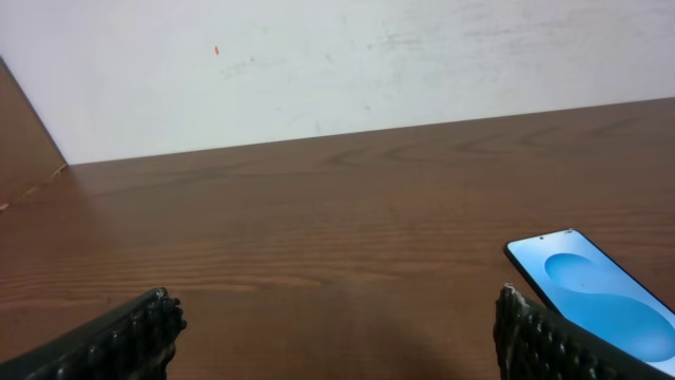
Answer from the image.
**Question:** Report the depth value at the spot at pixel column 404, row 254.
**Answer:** 13.4 in

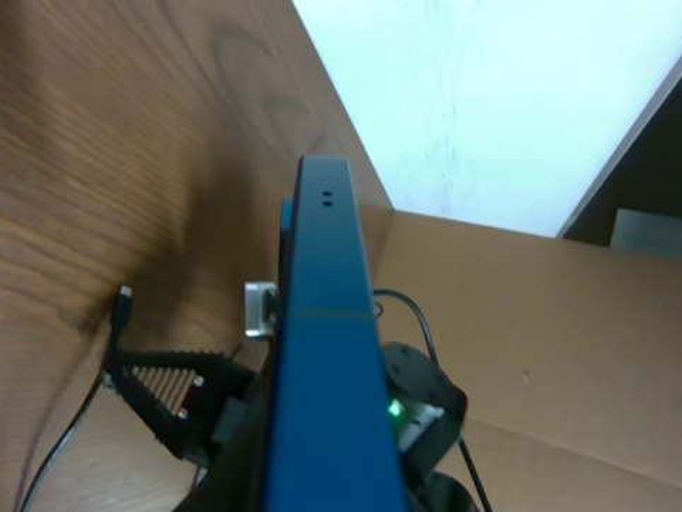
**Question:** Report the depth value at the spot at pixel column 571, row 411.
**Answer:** 36.0 in

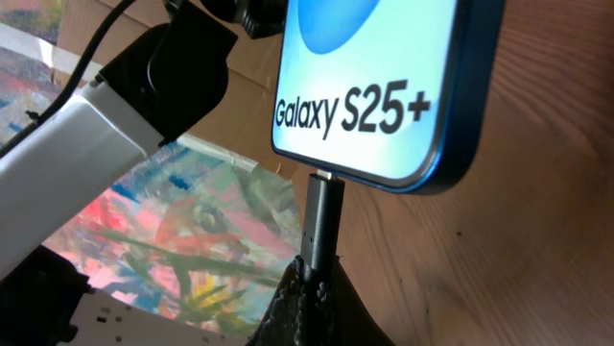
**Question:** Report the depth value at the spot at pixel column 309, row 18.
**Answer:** 3.6 in

